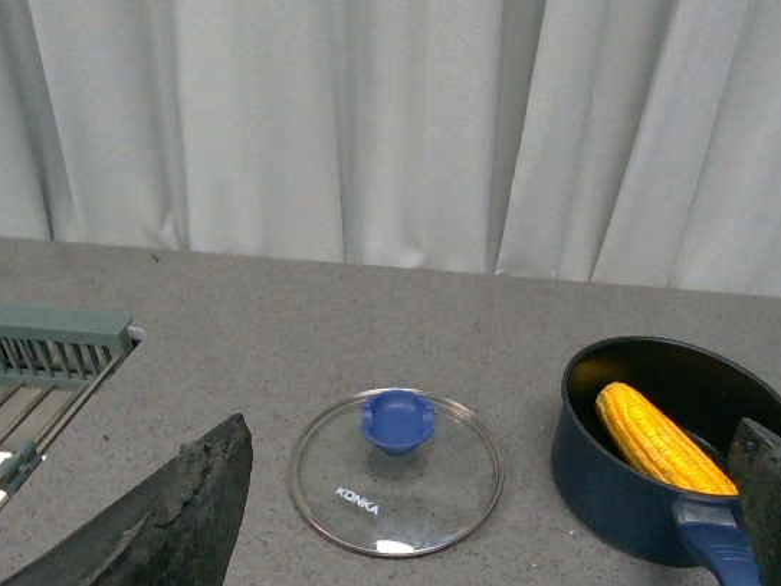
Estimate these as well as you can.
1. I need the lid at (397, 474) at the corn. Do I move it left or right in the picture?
right
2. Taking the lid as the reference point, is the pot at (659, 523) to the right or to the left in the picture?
right
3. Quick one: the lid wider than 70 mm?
yep
